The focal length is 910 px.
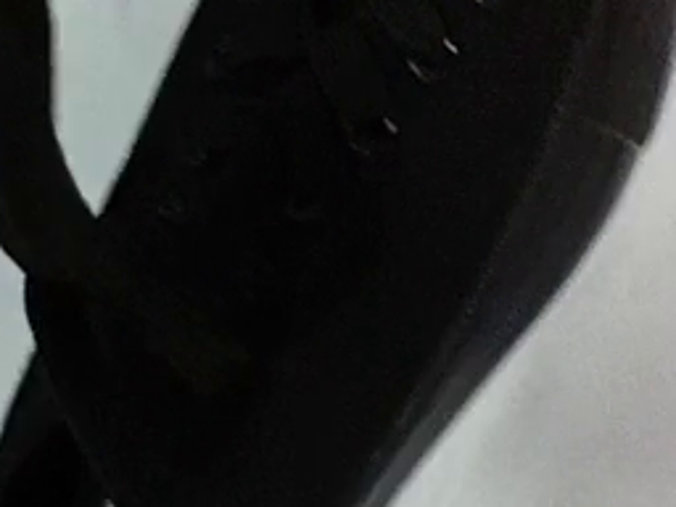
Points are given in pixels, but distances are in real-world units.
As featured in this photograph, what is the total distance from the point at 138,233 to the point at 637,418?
0.327 ft

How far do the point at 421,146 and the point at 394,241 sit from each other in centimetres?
1.6

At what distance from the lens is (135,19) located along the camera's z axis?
0.746ft

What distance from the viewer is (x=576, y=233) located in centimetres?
16.0

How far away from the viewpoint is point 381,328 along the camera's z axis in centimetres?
15.2

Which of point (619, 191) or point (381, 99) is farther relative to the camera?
point (619, 191)

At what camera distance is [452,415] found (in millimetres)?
177

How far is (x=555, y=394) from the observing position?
0.172 metres

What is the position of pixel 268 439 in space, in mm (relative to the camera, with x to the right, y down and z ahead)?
(-12, 33, 157)

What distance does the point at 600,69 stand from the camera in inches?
5.77

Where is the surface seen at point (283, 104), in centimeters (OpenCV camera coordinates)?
(-0.9, -2.4, 14.8)

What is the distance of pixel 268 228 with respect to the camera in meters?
0.153

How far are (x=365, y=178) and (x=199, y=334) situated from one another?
0.128ft

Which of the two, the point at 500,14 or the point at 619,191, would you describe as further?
the point at 619,191

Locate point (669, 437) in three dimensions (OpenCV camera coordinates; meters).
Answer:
(0.063, 0.034, 0.162)

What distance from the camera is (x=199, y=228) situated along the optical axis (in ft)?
0.514

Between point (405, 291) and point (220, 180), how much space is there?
3.7cm

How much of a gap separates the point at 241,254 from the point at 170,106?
1.35 inches

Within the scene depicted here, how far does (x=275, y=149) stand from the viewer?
151 millimetres

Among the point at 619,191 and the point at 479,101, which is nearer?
the point at 479,101

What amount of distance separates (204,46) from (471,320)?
71mm
